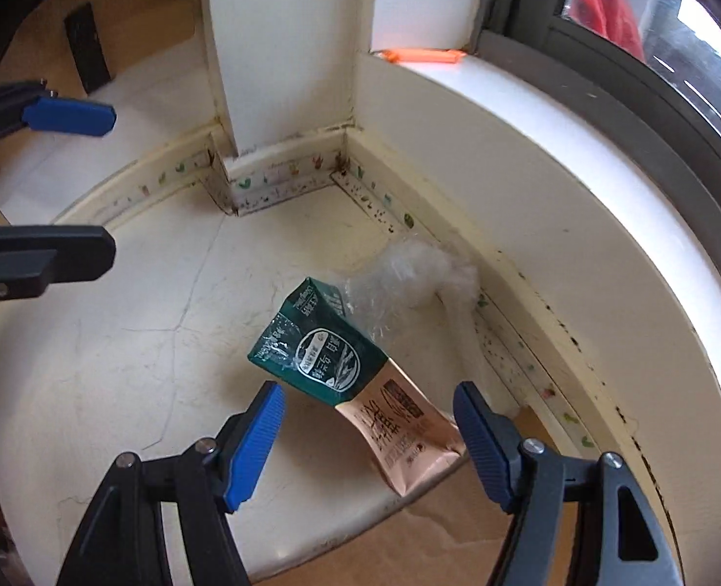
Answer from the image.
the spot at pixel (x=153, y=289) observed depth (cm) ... 19
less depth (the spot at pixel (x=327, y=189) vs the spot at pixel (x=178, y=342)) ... spot at pixel (x=178, y=342)
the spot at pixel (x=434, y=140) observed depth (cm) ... 17
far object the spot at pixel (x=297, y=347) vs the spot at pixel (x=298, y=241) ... spot at pixel (x=298, y=241)
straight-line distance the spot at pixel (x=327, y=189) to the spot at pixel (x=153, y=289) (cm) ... 16
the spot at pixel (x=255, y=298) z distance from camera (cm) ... 19
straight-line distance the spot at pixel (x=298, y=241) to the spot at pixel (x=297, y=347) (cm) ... 10
